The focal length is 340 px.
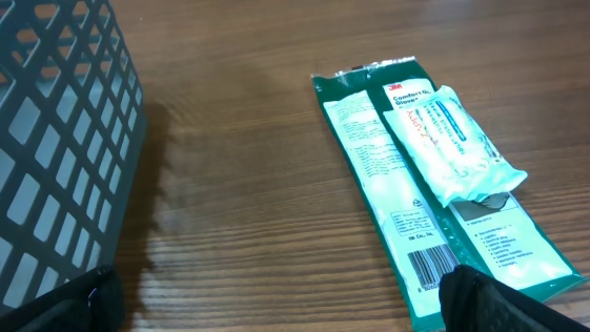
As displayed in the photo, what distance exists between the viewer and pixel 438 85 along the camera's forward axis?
414 mm

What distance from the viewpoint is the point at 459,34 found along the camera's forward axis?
18.52 inches

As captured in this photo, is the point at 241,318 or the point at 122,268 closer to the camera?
the point at 241,318

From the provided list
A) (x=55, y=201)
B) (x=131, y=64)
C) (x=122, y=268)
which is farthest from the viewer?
(x=131, y=64)

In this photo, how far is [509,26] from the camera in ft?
1.56

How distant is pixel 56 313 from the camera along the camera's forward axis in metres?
0.07

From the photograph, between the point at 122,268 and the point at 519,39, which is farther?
the point at 519,39

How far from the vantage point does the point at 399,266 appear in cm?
27.6

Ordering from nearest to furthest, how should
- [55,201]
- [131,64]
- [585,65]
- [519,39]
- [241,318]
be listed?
1. [55,201]
2. [241,318]
3. [131,64]
4. [585,65]
5. [519,39]

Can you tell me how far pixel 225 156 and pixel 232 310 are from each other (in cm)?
16.0

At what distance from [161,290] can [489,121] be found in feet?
1.23

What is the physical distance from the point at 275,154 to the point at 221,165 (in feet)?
0.19

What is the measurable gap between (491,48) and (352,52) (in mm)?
181

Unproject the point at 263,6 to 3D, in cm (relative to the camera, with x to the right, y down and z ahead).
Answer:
(-5.1, -25.6, 54.1)

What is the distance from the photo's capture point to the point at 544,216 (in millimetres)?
309

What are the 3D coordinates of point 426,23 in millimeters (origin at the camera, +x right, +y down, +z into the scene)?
(189, -205, 489)

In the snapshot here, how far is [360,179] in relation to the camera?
328mm

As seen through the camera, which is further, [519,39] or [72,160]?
[519,39]

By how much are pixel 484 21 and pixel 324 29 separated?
227mm

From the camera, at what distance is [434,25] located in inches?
19.09

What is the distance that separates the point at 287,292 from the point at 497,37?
435 mm

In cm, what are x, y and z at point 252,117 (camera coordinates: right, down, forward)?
(-5.0, -5.8, 40.1)

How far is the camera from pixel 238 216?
0.33 meters
